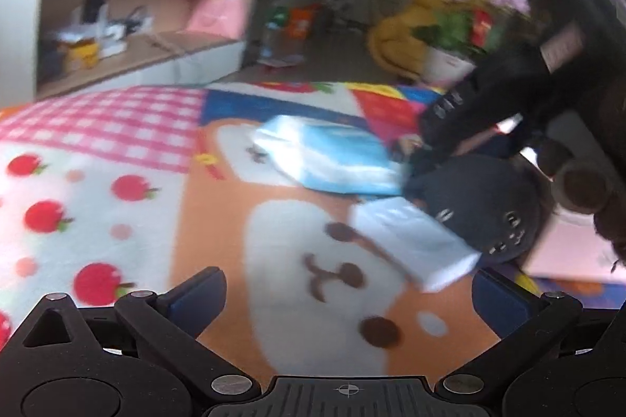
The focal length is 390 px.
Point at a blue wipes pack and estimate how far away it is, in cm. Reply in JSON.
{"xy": [330, 157], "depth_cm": 27.8}
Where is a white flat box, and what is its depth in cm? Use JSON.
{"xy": [412, 247], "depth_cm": 24.4}
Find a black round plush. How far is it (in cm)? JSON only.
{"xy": [483, 212], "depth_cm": 24.6}
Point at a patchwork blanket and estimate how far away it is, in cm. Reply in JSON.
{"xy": [136, 207], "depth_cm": 22.1}
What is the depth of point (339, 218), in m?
0.279
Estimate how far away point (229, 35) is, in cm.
219.9
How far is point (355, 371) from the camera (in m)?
0.165
